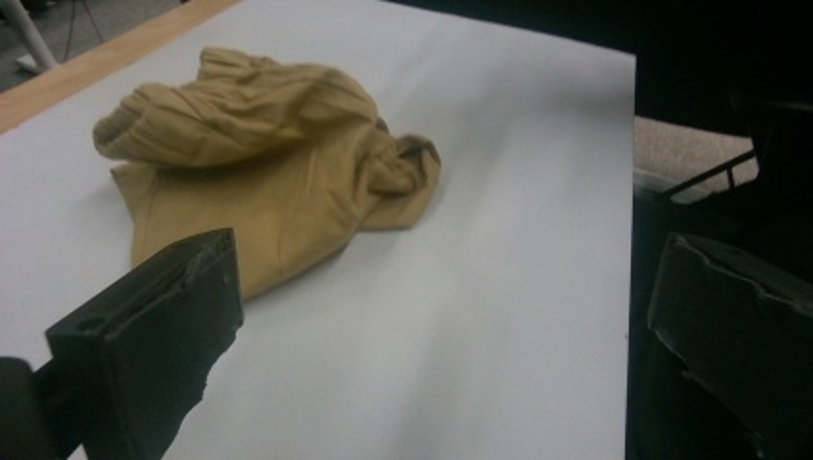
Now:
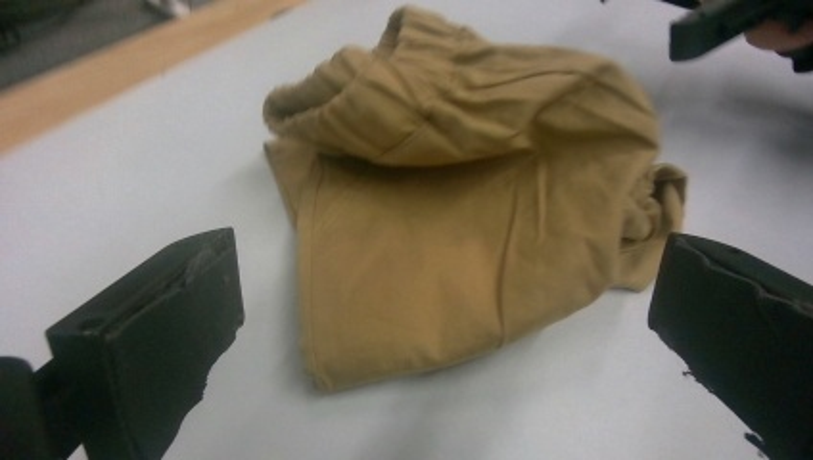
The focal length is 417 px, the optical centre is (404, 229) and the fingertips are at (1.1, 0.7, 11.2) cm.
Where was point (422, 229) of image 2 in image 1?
[234, 208]
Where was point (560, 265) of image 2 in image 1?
[313, 211]
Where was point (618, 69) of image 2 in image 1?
[340, 73]
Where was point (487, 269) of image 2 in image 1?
[276, 225]
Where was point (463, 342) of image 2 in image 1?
[254, 277]
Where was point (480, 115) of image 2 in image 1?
[250, 118]
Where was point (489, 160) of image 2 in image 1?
[277, 151]
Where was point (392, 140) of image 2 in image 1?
[192, 147]
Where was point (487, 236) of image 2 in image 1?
[279, 204]
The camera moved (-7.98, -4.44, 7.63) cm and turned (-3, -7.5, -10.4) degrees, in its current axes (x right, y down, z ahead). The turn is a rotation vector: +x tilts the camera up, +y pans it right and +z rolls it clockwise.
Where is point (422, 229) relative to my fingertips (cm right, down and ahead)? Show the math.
In image 1: (234, 208)
Lens distortion: small
Corrected for the turn = (234, 208) rotated by (3, 7.5, 10.4) degrees = (302, 163)
Disparity in x = 302 − 422 = -120 px
Pixels from centre = 302 − 404 = -102 px
Depth = (focal length × move right − pixels from centre × move ahead) / disparity = (417 × (-7.98) − (-102) × 7.63) / (-120) = (-3327.66 − (-778.26)) / (-120) = -2549.4 / (-120) = 21.2 cm
Right of the camera = (x − centre x) × depth / focal length = (422 − 404) × 21.2 / 417 = 0.9 cm
Down from the camera = (y − centre y) × depth / focal length = (229 − 229) × 21.2 / 417 = 0.0 cm
From the fingertips = (right, down, depth) − fingertips = (0.9, 0.0, 21.2) − (1.1, 0.7, 11.2) = (-0.2, -0.7, 10.0) cm
Between the fingers? no
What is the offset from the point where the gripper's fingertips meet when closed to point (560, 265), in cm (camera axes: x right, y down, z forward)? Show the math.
In image 1: (313, 211)
Lens distortion: small
Corrected for the turn = (313, 211) rotated by (3, 7.5, 10.4) degrees = (375, 179)
Disparity in x = 375 − 560 = -185 px
Pixels from centre = 375 − 404 = -29 px
Depth = (focal length × move right − pixels from centre × move ahead) / disparity = (417 × (-7.98) − (-29) × 7.63) / (-185) = (-3327.66 − (-221.27)) / (-185) = -3106.39 / (-185) = 16.8 cm
Right of the camera = (x − centre x) × depth / focal length = (560 − 404) × 16.8 / 417 = 6.3 cm
Down from the camera = (y − centre y) × depth / focal length = (265 − 229) × 16.8 / 417 = 1.5 cm
From the fingertips = (right, down, depth) − fingertips = (6.3, 1.5, 16.8) − (1.1, 0.7, 11.2) = (5.2, 0.8, 5.6) cm
Between the fingers? no
